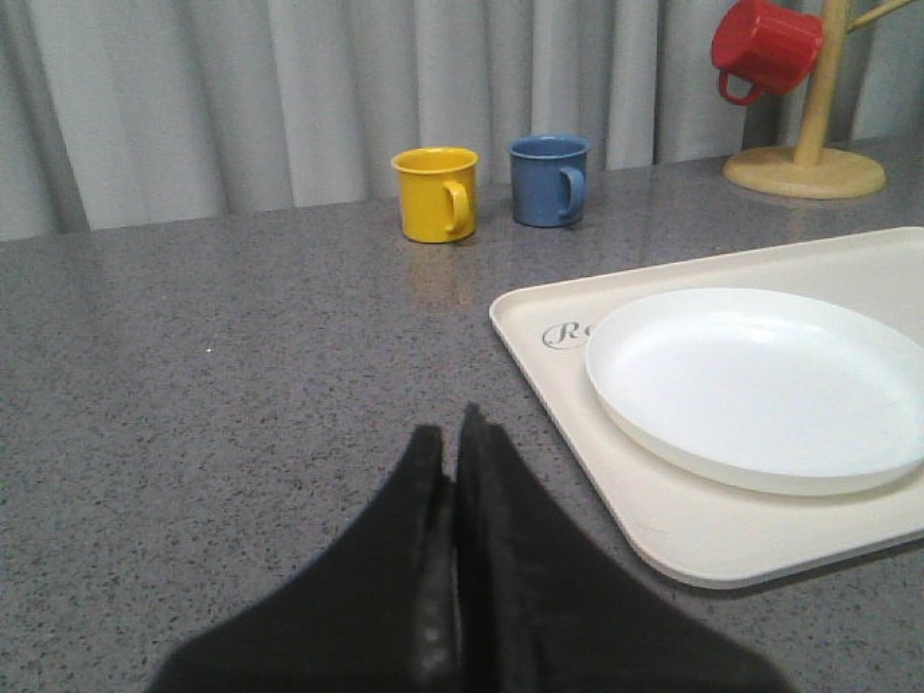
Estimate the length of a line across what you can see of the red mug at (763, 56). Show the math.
True span ≈ 9.5 cm
Endpoints: (713, 40), (809, 71)
Span in pixels = √((809 - 713)² + (71 - 40)²) = 101 px
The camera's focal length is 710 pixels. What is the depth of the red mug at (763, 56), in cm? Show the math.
Distance = focal length × true span / span in pixels = 710 × 9.5 / 101 = 66.8 cm
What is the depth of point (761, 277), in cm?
53.7
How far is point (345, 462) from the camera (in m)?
0.37
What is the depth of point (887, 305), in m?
0.49
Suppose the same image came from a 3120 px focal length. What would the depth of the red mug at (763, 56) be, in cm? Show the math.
Distance = focal length × true span / span in pixels = 3120 × 9.5 / 101 = 293.5 cm
